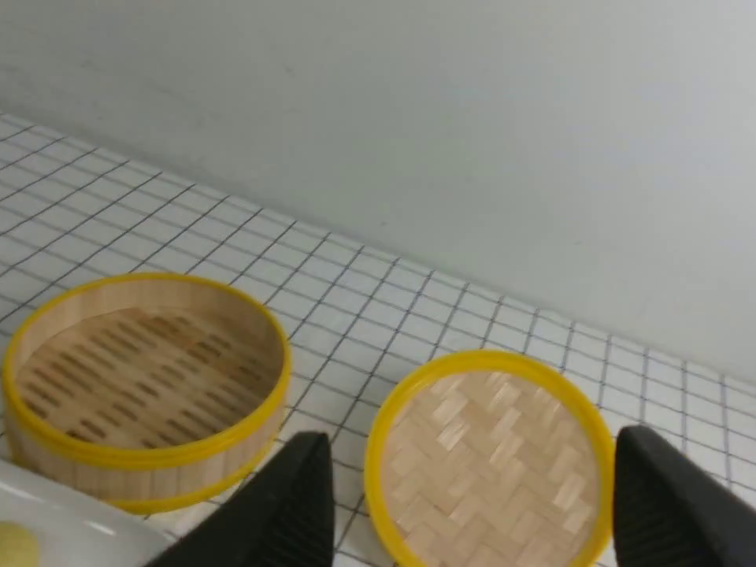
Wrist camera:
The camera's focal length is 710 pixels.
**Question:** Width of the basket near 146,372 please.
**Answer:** Best guess: 22.5 centimeters.

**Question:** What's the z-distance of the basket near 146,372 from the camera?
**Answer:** Roughly 63.8 centimeters.

